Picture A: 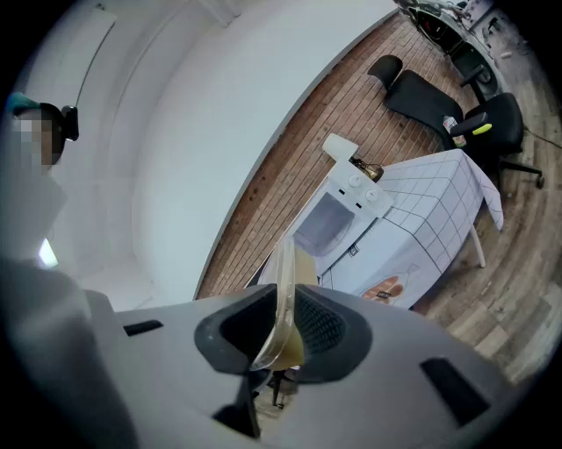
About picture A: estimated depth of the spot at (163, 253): 50 inches
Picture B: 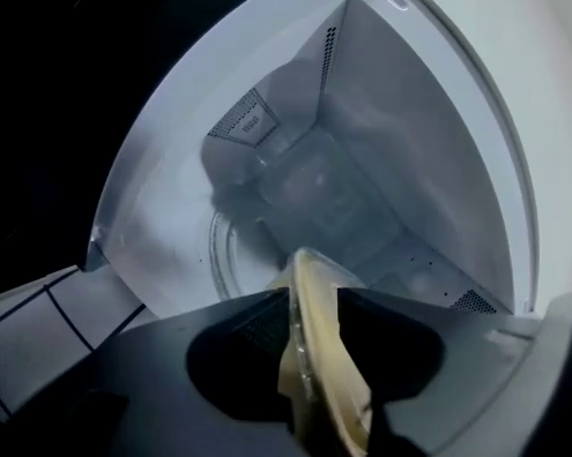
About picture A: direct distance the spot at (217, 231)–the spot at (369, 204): 41 inches
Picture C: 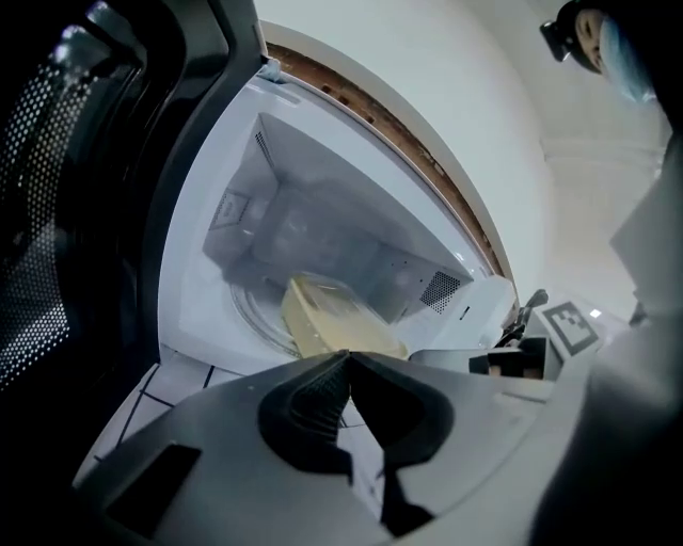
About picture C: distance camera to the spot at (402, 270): 12 inches
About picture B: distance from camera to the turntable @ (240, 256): 7 inches
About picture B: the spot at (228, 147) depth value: 7 inches
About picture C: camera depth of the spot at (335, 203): 13 inches
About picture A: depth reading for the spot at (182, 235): 44 inches
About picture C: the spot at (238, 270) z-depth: 9 inches
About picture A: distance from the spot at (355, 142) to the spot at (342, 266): 31 inches
